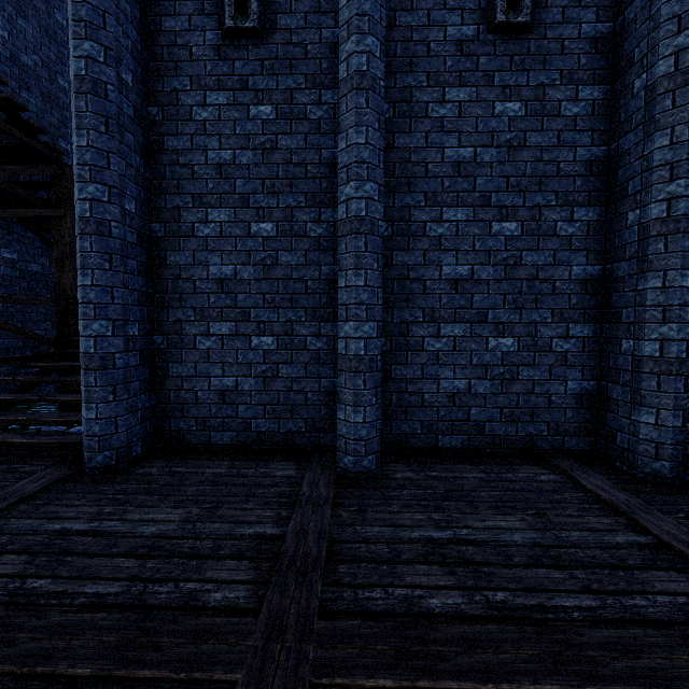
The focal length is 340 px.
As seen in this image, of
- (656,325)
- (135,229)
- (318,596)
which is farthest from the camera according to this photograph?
(135,229)

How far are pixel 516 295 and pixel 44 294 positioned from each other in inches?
390

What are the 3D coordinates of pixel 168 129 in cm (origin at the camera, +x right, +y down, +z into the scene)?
(-232, -282, 453)

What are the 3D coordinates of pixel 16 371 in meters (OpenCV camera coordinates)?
(-7.02, 0.59, 7.38)

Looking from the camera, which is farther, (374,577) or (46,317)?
(46,317)

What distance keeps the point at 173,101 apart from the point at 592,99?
212 inches

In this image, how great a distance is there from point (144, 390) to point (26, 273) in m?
5.80

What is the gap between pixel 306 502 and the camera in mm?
3260

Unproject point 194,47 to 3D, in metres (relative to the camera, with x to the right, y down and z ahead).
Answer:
(-1.95, -3.85, 4.47)

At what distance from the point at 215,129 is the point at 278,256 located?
1835 mm

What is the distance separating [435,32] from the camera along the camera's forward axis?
14.3 ft

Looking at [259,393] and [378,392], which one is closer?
[378,392]

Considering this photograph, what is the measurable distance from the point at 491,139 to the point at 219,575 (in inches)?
213

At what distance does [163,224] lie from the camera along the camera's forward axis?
460 centimetres

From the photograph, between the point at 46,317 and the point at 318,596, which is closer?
the point at 318,596

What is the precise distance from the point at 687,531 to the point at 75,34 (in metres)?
7.53

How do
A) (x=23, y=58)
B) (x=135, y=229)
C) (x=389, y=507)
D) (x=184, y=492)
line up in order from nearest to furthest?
(x=389, y=507), (x=184, y=492), (x=135, y=229), (x=23, y=58)

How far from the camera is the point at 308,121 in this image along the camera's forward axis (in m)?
4.47

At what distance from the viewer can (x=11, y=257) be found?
7246 mm

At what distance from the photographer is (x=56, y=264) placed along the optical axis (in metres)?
6.39

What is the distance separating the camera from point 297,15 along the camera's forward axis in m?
4.41

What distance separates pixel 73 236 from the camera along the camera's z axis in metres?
6.47

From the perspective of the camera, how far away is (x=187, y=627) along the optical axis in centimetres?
190
